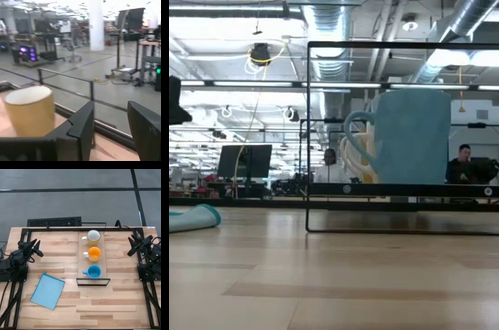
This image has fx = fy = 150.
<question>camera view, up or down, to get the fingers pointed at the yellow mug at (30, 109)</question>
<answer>Direction: down.</answer>
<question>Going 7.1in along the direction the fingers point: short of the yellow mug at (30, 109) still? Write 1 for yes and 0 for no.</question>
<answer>0</answer>
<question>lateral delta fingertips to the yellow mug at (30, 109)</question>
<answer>Roughly 5.1in to the left.</answer>
